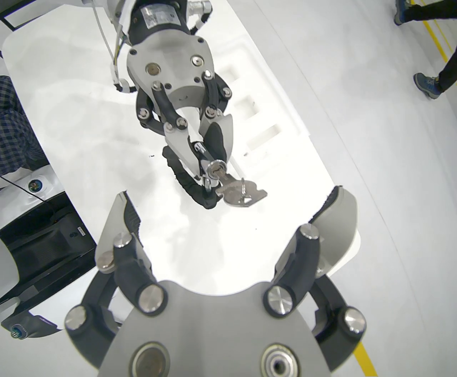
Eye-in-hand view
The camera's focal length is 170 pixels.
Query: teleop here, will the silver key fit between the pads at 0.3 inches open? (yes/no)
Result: No.
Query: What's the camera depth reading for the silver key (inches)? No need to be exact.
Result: 5
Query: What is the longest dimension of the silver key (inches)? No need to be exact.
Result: 1
